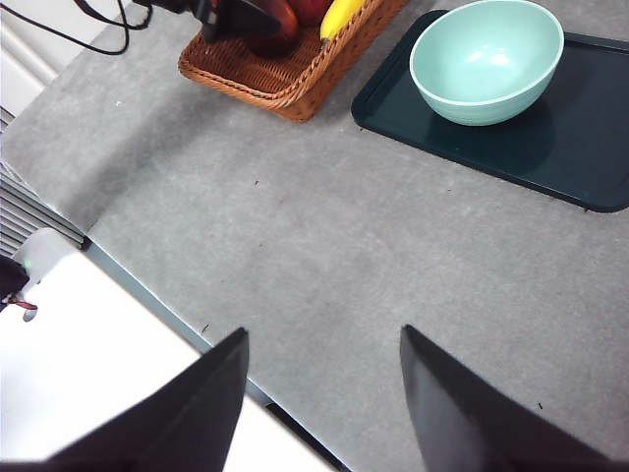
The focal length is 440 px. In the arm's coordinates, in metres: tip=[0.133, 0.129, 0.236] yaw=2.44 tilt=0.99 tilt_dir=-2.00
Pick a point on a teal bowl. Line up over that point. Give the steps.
Teal bowl: pixel (486, 59)
Where the gripper would land: (444, 445)
Gap right in the image ≈ 0.088 m
Gap up in the image ≈ 0.325 m
Image right, in the arm's axes = (cos(yaw), sin(yaw)) = (cos(2.44), sin(2.44)) = (-0.764, 0.645)
Image up, in the arm's axes = (-sin(yaw), cos(yaw)) = (-0.645, -0.764)
Move = gap right × image right + gap up × image up = 0.088 × (-0.764, 0.645) + 0.325 × (-0.645, -0.764) = (-0.277, -0.192) m
Goal = tip + move = (0.133, 0.129) + (-0.277, -0.192) = (-0.144, -0.063) m
Distance to move = √((-0.277)² + (-0.192)²) = 0.337 m
Already lined up (within 0.02 m)? 0.337 ≥ 0.02, so no
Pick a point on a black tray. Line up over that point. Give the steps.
Black tray: pixel (564, 149)
Where the gripper would land: (444, 445)
Gap right in the image ≈ 0.127 m
Gap up in the image ≈ 0.212 m
Image right, in the arm's axes = (cos(yaw), sin(yaw)) = (cos(2.44), sin(2.44)) = (-0.764, 0.645)
Image up, in the arm's axes = (-sin(yaw), cos(yaw)) = (-0.645, -0.764)
Move = gap right × image right + gap up × image up = 0.127 × (-0.764, 0.645) + 0.212 × (-0.645, -0.764) = (-0.234, -0.080) m
Goal = tip + move = (0.133, 0.129) + (-0.234, -0.080) = (-0.101, 0.049) m
Distance to move = √((-0.234)² + (-0.080)²) = 0.247 m
Already lined up (within 0.02 m)? 0.247 ≥ 0.02, so no
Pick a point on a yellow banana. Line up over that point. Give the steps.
Yellow banana: pixel (332, 22)
Where the gripper would land: (444, 445)
Gap right in the image ≈ -0.048 m
Gap up in the image ≈ 0.393 m
Image right, in the arm's axes = (cos(yaw), sin(yaw)) = (cos(2.44), sin(2.44)) = (-0.764, 0.645)
Image up, in the arm's axes = (-sin(yaw), cos(yaw)) = (-0.645, -0.764)
Move = gap right × image right + gap up × image up = -0.048 × (-0.764, 0.645) + 0.393 × (-0.645, -0.764) = (-0.217, -0.331) m
Goal = tip + move = (0.133, 0.129) + (-0.217, -0.331) = (-0.084, -0.202) m
Distance to move = √((-0.217)² + (-0.331)²) = 0.396 m
Already lined up (within 0.02 m)? 0.396 ≥ 0.02, so no
